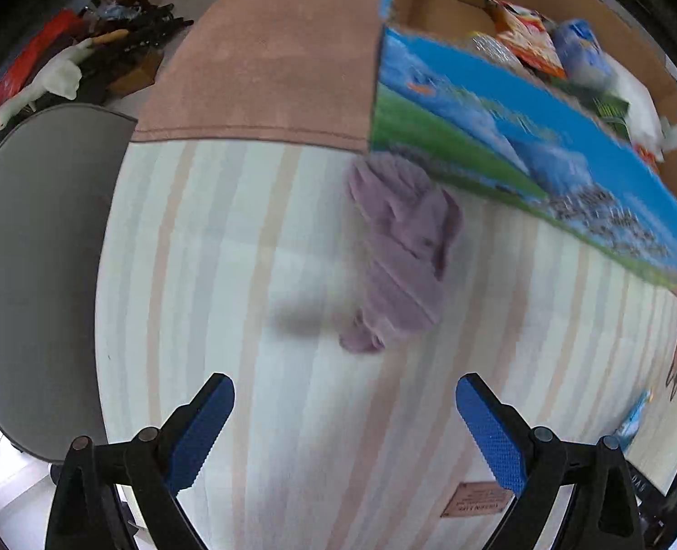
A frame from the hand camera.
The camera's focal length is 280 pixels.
Which has more distance from the camera: the point at (517, 174) or the point at (344, 342)? Format: JSON
Answer:
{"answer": "point at (344, 342)"}
Guess how far the point at (134, 293) is from the lens. Measure in m. No need to be exact. Format: JSON
Answer:
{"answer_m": 0.17}
How far into the scene is the point at (185, 374), counting from the camera in m? No need to be exact. Format: JSON
Answer:
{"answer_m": 0.17}
